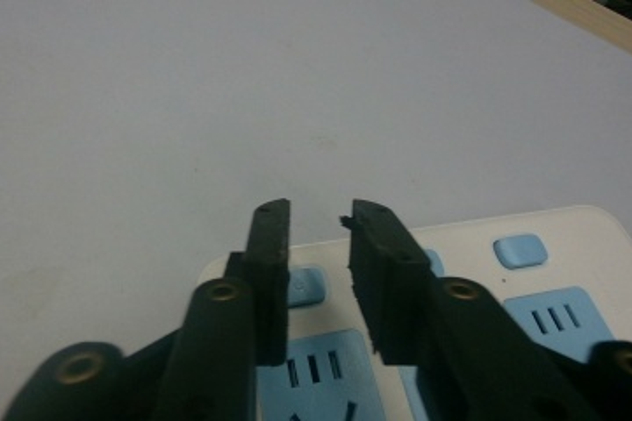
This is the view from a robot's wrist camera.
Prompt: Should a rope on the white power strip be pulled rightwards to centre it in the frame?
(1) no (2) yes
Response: 1

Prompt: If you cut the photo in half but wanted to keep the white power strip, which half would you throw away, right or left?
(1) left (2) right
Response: 1

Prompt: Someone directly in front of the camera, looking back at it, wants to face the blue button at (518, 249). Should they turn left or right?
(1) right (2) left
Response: 2

